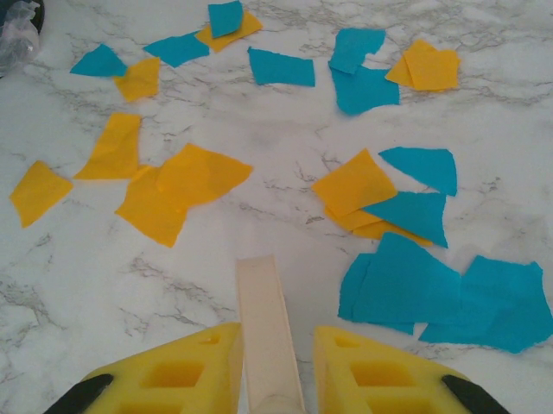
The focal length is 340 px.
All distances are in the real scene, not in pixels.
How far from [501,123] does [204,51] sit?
299 mm

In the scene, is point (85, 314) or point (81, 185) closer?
point (85, 314)

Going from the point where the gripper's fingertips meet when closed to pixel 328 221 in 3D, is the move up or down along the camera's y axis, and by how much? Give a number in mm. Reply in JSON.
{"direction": "up", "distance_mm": 27}

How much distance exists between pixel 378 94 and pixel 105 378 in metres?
0.324

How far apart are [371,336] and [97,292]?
207 mm

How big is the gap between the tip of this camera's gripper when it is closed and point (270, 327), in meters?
0.052

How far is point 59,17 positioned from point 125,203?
0.275m

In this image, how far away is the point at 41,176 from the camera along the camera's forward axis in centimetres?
30.7

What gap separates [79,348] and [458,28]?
17.92 inches

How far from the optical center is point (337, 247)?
0.868 feet

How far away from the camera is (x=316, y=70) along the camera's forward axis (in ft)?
1.114

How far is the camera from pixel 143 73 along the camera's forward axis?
13.81 inches

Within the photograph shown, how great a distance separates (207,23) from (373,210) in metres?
0.280

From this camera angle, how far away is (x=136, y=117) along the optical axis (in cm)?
32.6

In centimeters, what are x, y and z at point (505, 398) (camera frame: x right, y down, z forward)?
(14.8, 12.2, 21.8)

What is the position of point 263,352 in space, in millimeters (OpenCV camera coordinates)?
(-5, 57, 135)

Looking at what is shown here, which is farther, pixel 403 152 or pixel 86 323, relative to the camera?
pixel 403 152

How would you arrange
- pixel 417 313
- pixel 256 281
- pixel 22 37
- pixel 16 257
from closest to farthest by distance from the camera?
pixel 256 281, pixel 417 313, pixel 16 257, pixel 22 37

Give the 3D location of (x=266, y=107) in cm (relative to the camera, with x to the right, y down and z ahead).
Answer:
(-0.9, -9.8, 32.5)

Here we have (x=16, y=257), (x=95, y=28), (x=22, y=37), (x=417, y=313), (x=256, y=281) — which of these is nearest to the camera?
(x=256, y=281)

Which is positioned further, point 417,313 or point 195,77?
point 195,77

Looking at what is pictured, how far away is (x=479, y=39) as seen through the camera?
34.5 cm

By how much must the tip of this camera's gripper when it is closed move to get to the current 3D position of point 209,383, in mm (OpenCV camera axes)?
(-13, -5, -32)

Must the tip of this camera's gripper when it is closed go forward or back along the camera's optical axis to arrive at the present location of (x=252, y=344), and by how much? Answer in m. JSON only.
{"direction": "forward", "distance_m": 0.045}

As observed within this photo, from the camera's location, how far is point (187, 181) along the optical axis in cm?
29.5

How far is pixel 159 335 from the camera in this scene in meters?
0.245

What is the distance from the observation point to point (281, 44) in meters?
0.357
